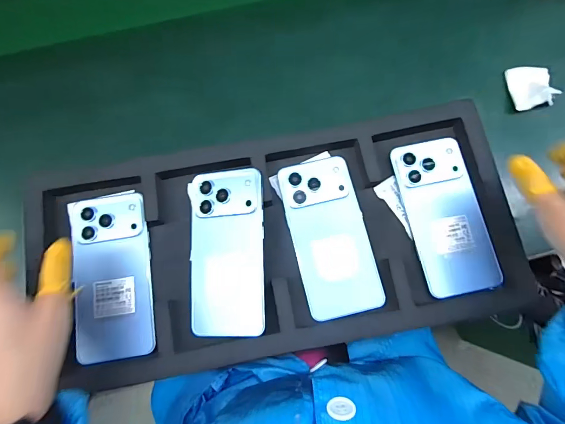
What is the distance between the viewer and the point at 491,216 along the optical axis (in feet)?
1.19

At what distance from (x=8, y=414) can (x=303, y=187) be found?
29.5cm

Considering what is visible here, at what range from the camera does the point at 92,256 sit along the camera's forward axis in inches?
14.21

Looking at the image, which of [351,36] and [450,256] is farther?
[351,36]

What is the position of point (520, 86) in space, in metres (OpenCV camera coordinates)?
(0.276, -0.145, 0.407)

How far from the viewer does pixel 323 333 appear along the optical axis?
337 millimetres

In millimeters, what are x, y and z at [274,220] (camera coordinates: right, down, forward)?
(-8, 9, 365)

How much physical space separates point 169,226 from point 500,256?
0.34 metres

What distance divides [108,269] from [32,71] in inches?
10.09

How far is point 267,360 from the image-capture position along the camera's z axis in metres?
0.46

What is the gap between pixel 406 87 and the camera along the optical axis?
40.9 centimetres

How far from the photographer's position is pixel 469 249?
35.9 centimetres

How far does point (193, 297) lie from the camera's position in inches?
13.83

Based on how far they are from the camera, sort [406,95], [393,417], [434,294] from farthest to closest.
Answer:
1. [406,95]
2. [434,294]
3. [393,417]

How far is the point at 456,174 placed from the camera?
1.232 ft

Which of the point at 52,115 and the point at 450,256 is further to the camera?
the point at 52,115

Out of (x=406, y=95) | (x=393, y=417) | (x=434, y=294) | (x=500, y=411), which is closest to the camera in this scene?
(x=393, y=417)

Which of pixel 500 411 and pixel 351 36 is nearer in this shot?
pixel 500 411

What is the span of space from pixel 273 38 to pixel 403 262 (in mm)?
317

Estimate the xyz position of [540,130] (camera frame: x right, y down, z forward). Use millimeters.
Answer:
(294, -94, 401)

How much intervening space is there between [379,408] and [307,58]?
1.240 feet

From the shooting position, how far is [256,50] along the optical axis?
1.459 ft

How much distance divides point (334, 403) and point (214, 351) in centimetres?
13.0
